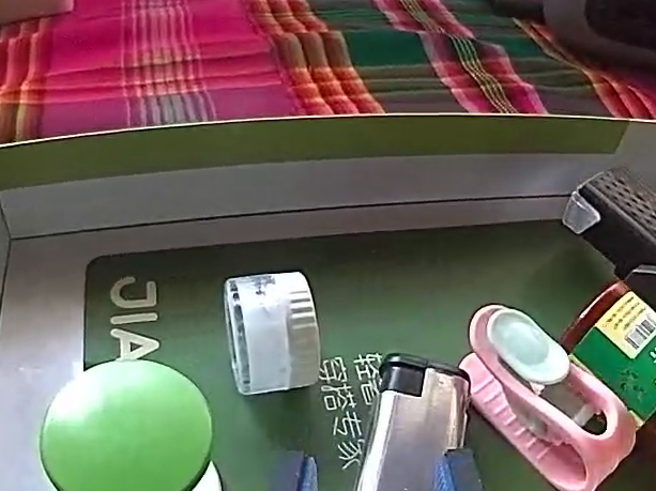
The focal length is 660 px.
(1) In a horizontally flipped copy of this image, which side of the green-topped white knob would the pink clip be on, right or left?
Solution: left
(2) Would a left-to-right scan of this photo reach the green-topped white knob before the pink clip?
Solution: yes
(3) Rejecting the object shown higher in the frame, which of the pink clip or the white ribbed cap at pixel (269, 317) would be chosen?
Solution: the pink clip
